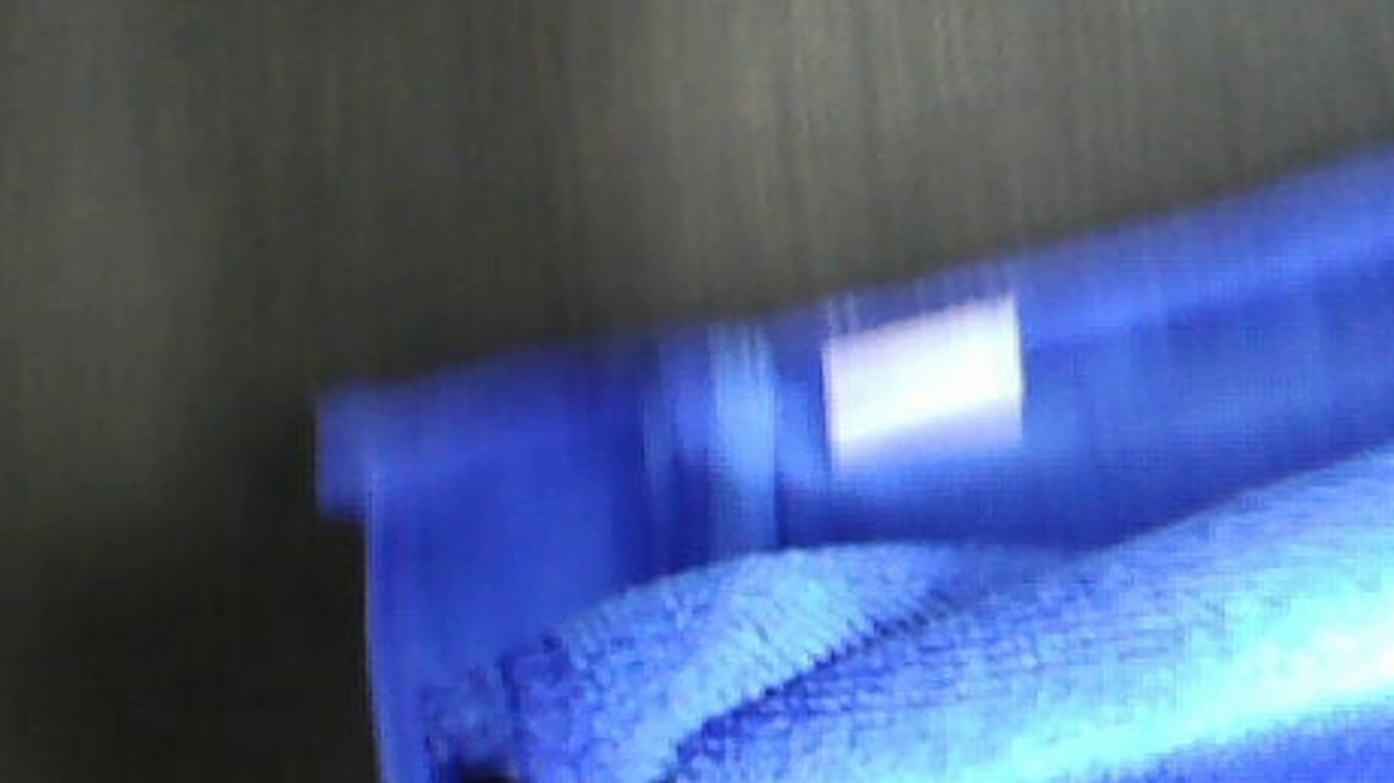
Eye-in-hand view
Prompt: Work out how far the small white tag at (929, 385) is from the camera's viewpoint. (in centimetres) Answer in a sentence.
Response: The small white tag at (929, 385) lies at roughly 17.2 centimetres from the camera.

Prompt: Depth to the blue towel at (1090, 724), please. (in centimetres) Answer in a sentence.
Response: In this image, the depth of the blue towel at (1090, 724) is roughly 16.4 centimetres.

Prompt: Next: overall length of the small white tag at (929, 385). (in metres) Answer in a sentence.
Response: The estimate for the length of the small white tag at (929, 385) is 0.024 metres.

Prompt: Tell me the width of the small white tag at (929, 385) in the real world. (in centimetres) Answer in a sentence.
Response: The small white tag at (929, 385) has a width of 1.6 centimetres.

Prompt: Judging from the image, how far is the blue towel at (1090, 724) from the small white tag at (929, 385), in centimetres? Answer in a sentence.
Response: The estimated distance from the small white tag at (929, 385) to the blue towel at (1090, 724) is 4.1 centimetres.

